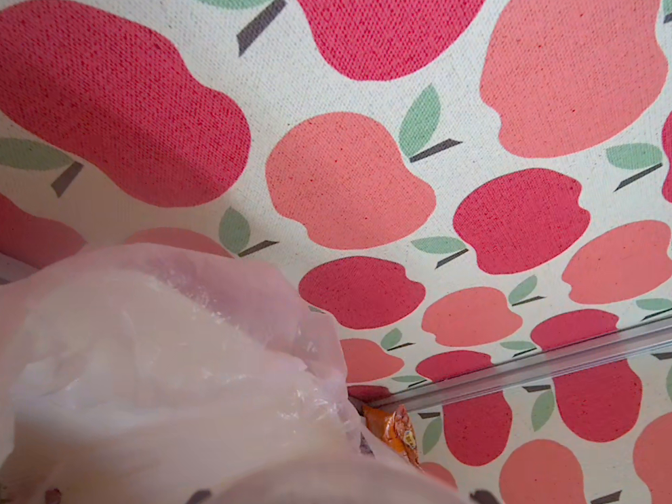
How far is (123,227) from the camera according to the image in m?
0.42

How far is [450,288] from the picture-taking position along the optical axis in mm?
590

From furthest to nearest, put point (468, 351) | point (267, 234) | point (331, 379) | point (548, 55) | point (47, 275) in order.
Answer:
point (468, 351) → point (267, 234) → point (548, 55) → point (331, 379) → point (47, 275)

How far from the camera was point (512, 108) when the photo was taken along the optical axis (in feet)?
1.21

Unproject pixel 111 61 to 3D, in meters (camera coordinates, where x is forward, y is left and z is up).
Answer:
(0.294, 0.144, 0.114)

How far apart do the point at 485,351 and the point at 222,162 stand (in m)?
0.56

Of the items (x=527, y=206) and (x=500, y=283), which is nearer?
(x=527, y=206)

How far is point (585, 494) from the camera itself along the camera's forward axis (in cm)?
68.3

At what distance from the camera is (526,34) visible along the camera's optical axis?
12.45 inches

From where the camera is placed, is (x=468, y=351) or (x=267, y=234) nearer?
(x=267, y=234)

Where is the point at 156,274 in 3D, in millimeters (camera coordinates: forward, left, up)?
(185, 72, -9)

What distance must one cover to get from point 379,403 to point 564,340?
356mm

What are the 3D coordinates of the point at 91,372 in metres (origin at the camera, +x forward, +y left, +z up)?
(0.170, 0.091, -0.042)

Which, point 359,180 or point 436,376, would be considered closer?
point 359,180

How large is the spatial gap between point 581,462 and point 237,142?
0.69 m

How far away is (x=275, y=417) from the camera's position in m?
0.27

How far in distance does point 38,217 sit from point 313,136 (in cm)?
24.8

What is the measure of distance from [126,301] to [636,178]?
484 mm

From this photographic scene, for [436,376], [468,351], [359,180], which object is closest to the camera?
[359,180]

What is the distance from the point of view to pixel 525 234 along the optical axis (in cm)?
51.3

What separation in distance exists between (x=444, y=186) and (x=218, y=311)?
28.9cm

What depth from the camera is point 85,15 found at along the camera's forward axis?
269mm

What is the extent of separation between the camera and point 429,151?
0.40 metres
